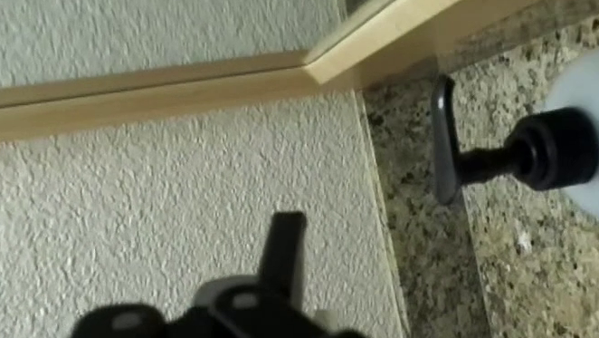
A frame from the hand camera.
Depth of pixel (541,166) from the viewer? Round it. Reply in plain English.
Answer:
The distance from the camera to pixel (541,166) is 21 centimeters.
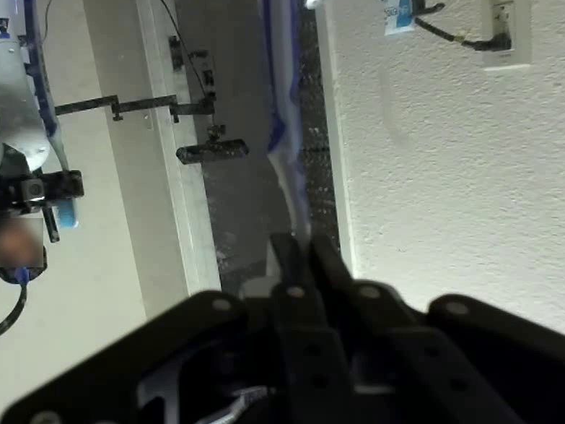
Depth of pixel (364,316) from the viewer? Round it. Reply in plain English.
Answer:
The distance from the camera to pixel (364,316) is 12 centimeters.
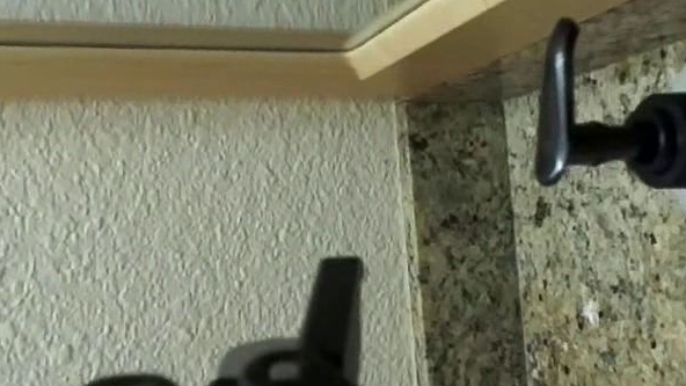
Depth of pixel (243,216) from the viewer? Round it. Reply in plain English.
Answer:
The distance from the camera to pixel (243,216) is 56 centimeters.
